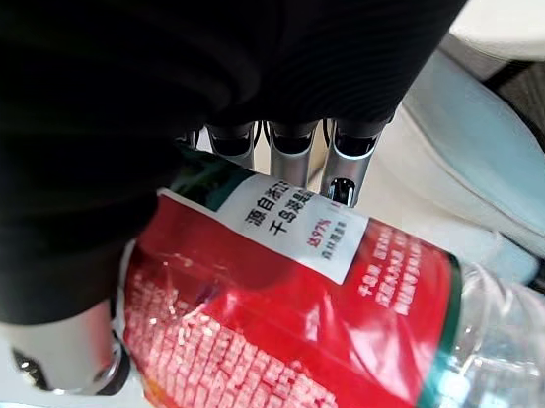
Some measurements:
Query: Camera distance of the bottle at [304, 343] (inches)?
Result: 2.6 in
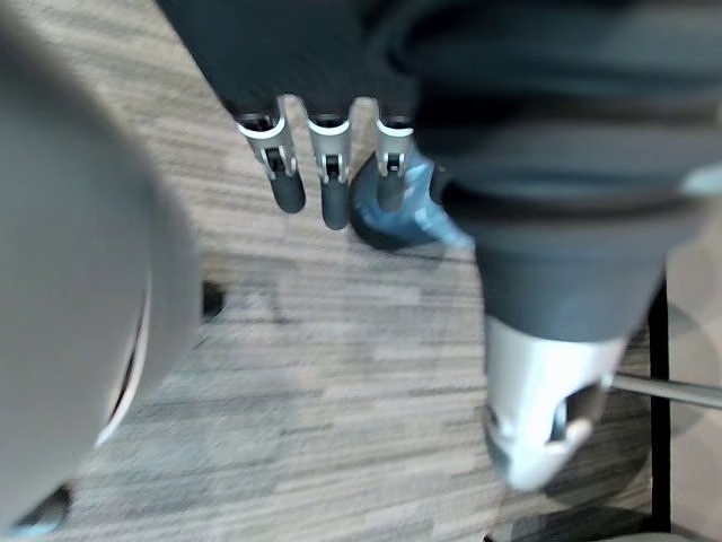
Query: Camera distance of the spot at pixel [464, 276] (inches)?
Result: 30.4 in
